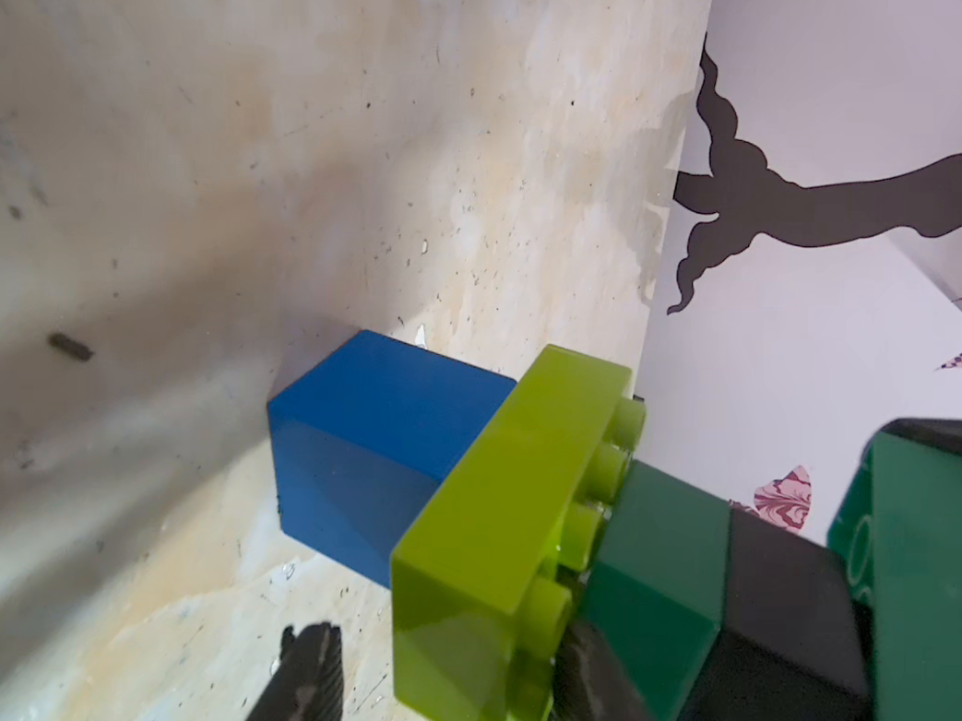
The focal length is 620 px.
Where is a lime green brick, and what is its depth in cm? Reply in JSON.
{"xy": [508, 523], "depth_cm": 9.3}
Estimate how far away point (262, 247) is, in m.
0.105
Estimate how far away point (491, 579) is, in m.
0.085
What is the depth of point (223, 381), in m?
0.104
